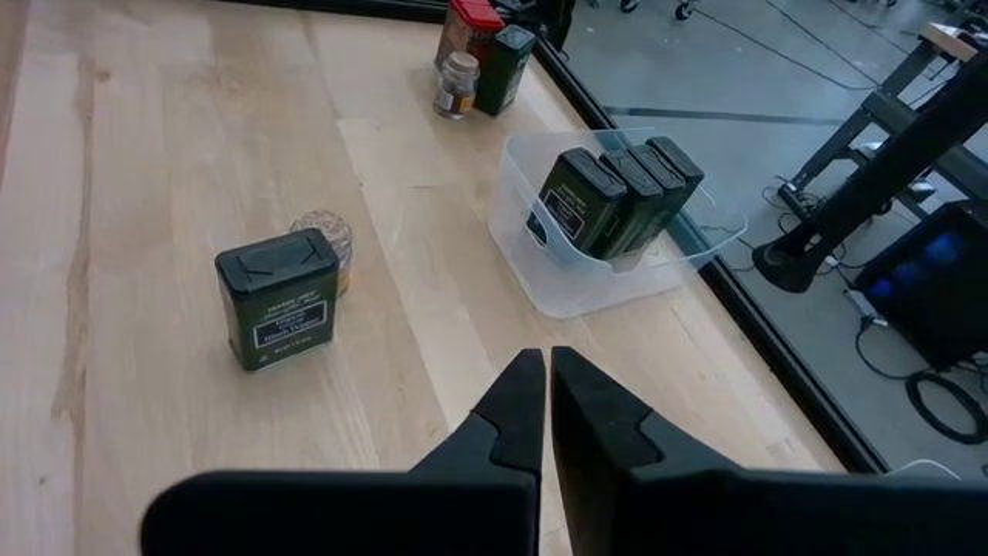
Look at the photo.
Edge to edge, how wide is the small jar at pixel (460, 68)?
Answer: 4.0 cm.
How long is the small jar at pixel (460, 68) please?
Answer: 6.4 cm.
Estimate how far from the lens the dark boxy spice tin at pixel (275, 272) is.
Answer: 25.9 cm.
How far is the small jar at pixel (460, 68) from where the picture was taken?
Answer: 50.5 cm.
